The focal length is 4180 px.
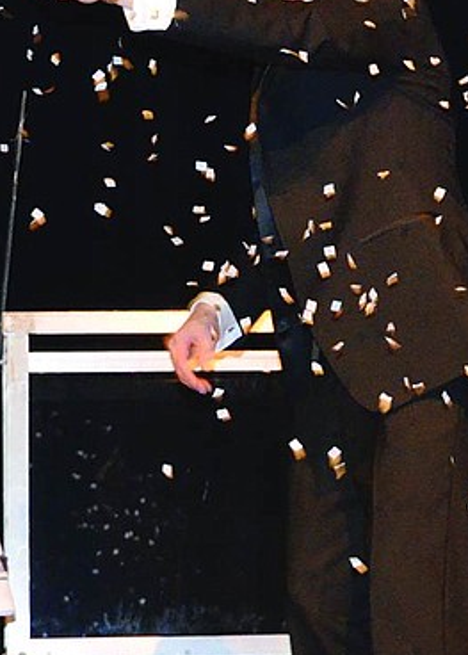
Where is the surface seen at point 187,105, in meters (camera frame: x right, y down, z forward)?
(-0.09, -0.44, 8.39)

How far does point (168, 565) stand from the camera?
7.42 m

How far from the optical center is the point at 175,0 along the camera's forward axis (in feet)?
17.7

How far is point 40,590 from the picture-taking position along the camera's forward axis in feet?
23.8

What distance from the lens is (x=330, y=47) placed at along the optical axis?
556 cm

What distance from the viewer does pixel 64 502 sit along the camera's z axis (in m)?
7.40

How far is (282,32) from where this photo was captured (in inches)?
216

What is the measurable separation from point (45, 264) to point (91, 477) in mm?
930

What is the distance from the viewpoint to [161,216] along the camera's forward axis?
327 inches

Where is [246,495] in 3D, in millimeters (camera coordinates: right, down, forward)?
(23, 306, 7614)

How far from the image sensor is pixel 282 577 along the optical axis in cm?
750

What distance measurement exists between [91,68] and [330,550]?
2.63 meters

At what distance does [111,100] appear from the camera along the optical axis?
8.36 metres

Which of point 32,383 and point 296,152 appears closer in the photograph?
point 296,152

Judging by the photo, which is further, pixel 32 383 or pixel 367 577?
pixel 32 383

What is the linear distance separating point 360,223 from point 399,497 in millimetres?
409

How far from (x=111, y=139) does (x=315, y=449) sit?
2.43 metres

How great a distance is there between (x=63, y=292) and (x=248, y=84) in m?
0.59

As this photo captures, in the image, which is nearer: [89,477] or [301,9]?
[301,9]

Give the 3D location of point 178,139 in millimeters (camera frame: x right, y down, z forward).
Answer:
(-110, -376, 8355)

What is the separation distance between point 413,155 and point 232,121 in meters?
2.57
